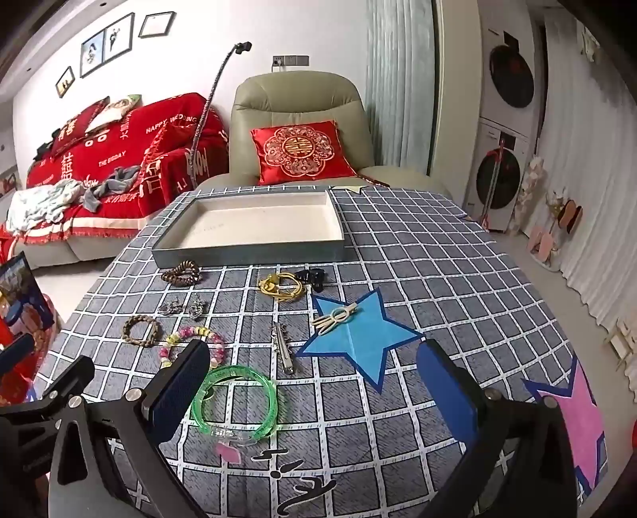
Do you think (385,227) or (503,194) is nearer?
(385,227)

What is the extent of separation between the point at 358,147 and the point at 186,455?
4.438 ft

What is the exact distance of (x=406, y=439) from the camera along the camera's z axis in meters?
0.154

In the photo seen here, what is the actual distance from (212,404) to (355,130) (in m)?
1.337

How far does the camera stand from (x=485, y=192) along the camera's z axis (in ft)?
4.283

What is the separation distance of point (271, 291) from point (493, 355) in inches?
10.90

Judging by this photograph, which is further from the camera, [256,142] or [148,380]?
[256,142]

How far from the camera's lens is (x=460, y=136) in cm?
92.9

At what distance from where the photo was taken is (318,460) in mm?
145

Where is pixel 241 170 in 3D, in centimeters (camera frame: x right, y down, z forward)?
(-35.8, -51.7, 113.6)

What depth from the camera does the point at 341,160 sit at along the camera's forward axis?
100.1 centimetres

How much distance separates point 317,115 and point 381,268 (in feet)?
3.721

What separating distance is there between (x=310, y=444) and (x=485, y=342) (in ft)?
0.725

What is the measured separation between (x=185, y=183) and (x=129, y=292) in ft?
2.549

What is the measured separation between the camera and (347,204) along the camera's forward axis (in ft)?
1.696

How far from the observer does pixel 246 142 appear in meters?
1.086

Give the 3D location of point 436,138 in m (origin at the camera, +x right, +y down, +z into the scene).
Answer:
(0.603, -0.642, 0.943)

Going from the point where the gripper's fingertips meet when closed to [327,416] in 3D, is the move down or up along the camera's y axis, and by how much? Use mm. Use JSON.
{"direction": "down", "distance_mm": 82}

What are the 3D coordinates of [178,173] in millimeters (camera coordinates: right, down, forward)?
(-569, -419, 876)

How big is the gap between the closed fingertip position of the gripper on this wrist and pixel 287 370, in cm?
10.0

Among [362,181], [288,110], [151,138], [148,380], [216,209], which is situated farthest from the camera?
[151,138]

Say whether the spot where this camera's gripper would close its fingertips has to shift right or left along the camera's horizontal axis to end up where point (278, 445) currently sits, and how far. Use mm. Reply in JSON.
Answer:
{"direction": "left", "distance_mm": 28}

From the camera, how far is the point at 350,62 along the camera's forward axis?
127.2cm

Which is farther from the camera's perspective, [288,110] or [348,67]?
[348,67]

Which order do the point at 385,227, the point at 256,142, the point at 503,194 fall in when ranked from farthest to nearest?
the point at 503,194
the point at 256,142
the point at 385,227

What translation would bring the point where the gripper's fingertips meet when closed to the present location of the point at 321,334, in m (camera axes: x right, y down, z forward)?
(0.008, 0.027, 0.118)

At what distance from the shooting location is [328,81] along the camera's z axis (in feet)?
3.487
